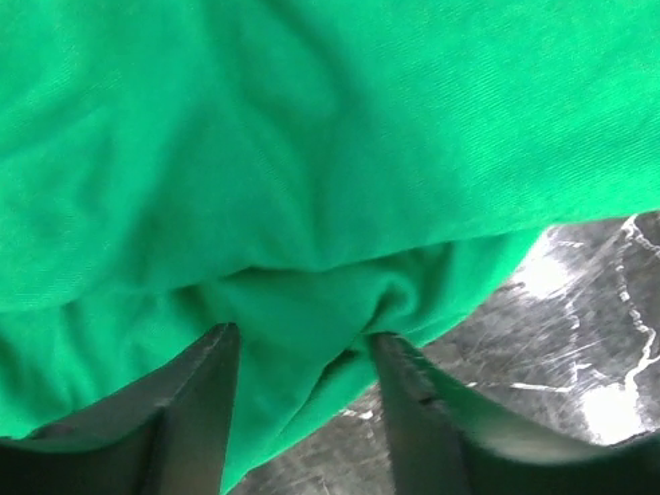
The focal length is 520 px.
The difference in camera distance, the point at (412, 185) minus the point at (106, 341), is -3.4 cm.
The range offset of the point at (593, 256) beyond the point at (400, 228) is 2.4 cm.
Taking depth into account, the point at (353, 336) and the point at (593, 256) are 6.8 cm apart.
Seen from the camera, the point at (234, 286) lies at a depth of 13.8 cm.
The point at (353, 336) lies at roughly 13.9 cm from the camera.
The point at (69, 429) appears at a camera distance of 7.4 cm.
